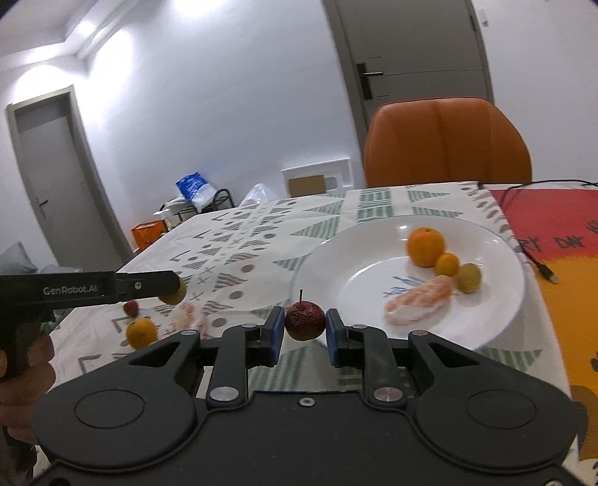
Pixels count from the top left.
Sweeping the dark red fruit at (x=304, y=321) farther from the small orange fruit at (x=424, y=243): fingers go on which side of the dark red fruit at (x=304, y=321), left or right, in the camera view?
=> right
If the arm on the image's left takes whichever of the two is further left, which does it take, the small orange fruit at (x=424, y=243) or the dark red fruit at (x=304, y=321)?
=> the dark red fruit
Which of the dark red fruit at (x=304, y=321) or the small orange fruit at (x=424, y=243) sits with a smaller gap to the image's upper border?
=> the small orange fruit
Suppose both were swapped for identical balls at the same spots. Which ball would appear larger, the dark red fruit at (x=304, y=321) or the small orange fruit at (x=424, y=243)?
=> the dark red fruit
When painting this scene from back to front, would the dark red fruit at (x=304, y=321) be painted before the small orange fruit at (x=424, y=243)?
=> no
